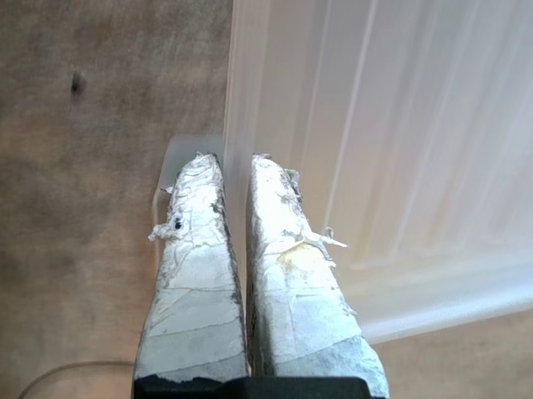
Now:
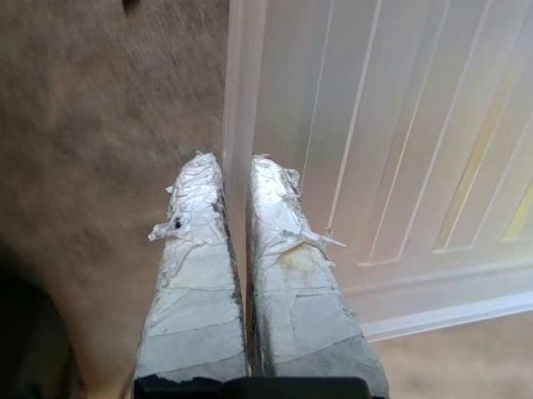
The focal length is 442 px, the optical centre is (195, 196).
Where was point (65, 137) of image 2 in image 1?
[2, 172]
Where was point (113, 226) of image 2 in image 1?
[29, 251]
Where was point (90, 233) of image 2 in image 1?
[6, 255]
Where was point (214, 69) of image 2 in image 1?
[134, 137]
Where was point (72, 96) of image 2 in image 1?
[17, 141]
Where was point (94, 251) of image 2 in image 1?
[6, 272]
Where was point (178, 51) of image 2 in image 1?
[108, 121]
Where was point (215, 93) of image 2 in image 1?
[132, 153]
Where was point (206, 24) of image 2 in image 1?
[131, 105]
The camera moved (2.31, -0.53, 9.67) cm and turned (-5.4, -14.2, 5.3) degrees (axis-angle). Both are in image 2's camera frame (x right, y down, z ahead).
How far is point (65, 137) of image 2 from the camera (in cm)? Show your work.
In image 1: (2, 172)
Lens distortion: small
Without the rotation = (2, 172) rotated by (5.4, 14.2, -5.3) degrees = (118, 145)
Parallax in x = 118 − 65 = 53 px
Pixels from centre = 118 − 195 = -77 px
Depth = (focal length × move right − pixels from centre × move ahead) ÷ parallax = (442 × 2.31 − (-77) × 9.67) ÷ 53 = (1021.02 − (-744.59)) ÷ 53 = 1765.61 ÷ 53 = 33.3 cm
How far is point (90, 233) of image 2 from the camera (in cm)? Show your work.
In image 1: (6, 255)
Lens distortion: small
Without the rotation = (6, 255) rotated by (5.4, 14.2, -5.3) degrees = (130, 221)
Parallax in x = 130 − 90 = 40 px
Pixels from centre = 130 − 195 = -65 px
Depth = (focal length × move right − pixels from centre × move ahead) ÷ parallax = (442 × 2.31 − (-65) × 9.67) ÷ 40 = (1021.02 − (-628.55)) ÷ 40 = 1649.57 ÷ 40 = 41.2 cm
